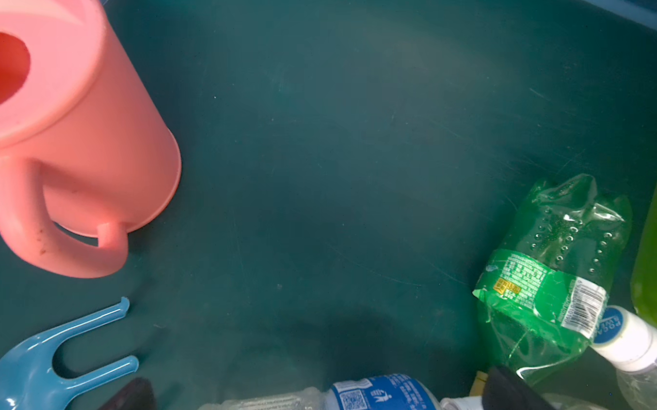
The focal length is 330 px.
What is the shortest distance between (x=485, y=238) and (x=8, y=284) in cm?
33.0

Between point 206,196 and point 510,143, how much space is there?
0.254m

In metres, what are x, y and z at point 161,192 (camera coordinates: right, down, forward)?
(-0.112, -0.007, 0.210)

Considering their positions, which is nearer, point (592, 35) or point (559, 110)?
point (559, 110)

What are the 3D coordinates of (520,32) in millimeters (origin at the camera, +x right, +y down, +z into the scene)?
(187, -158, 328)

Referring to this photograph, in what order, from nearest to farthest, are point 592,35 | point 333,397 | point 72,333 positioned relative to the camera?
point 333,397 < point 72,333 < point 592,35

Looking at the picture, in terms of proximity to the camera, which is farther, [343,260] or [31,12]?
[343,260]

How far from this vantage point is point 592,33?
1.117ft

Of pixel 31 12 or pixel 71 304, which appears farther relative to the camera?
pixel 71 304

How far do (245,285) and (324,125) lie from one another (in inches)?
5.19

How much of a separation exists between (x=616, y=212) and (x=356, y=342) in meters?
0.182

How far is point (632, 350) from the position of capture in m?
0.200

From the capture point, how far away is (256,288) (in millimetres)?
220

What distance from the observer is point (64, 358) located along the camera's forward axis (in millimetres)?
190

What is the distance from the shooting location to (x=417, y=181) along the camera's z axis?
262mm

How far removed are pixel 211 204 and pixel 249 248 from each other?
1.65 inches

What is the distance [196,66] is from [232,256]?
0.154 m

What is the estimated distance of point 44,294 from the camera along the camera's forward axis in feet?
0.652

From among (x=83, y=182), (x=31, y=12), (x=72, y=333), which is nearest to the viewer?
(x=31, y=12)

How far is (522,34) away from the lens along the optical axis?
328mm

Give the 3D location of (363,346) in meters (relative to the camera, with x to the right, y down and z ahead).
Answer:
(0.023, 0.088, 0.219)

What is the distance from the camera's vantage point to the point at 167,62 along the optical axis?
0.864 ft

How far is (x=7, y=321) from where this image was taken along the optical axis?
7.54 inches
